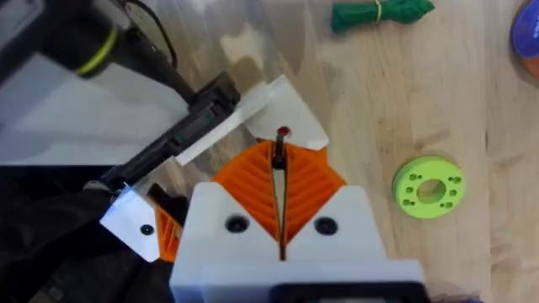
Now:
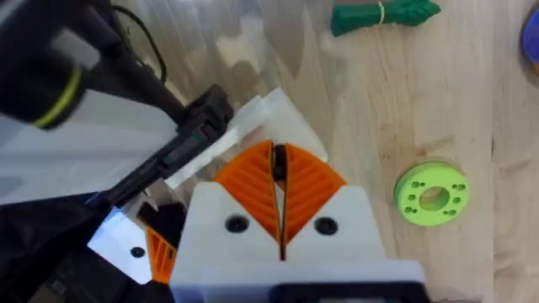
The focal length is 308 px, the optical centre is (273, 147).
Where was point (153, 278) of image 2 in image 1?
[161, 256]
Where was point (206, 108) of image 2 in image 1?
[215, 89]
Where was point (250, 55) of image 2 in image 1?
[253, 51]
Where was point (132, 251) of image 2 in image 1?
[142, 228]
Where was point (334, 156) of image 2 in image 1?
[334, 149]
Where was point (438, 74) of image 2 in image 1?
[433, 70]
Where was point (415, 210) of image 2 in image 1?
[413, 203]
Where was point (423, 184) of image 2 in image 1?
[420, 177]
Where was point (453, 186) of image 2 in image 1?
[449, 179]
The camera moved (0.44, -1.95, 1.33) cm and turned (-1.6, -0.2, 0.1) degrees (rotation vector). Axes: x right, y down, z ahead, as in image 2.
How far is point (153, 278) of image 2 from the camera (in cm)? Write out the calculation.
In image 1: (161, 256)
Lens distortion: small
With the camera's turn undone = (161, 256) rotated by (1.6, 0.2, -0.1) degrees = (163, 246)
Shift in y = 246 - 278 = -32 px
Pixels from centre = 246 - 147 = 99 px
Depth = (focal length * move down - pixels from centre * move ahead) / shift = (308 * (-1.95) - 99 * 1.33) / (-32) = (-600.6 - 131.67) / (-32) = -732.27 / (-32) = 22.9 cm
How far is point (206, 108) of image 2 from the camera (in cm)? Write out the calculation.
In image 1: (215, 89)
Lens distortion: small
With the camera's turn undone = (215, 89) rotated by (1.6, 0.2, -0.1) degrees = (216, 80)
Shift in y = 80 - 108 = -28 px
Pixels from centre = 80 - 147 = -67 px
Depth = (focal length * move down - pixels from centre * move ahead) / shift = (308 * (-1.95) - (-67) * 1.33) / (-28) = (-600.6 - (-89.11)) / (-28) = -511.49 / (-28) = 18.3 cm
